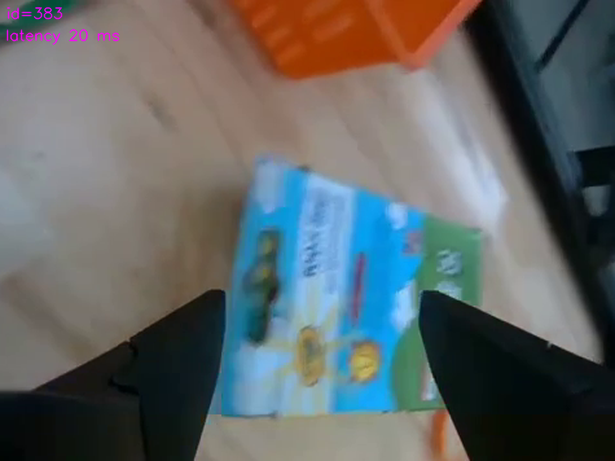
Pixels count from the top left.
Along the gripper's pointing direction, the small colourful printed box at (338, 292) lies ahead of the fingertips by 22mm.
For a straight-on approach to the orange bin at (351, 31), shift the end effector 9mm right and 68mm up.
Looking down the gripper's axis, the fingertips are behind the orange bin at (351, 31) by 35mm.
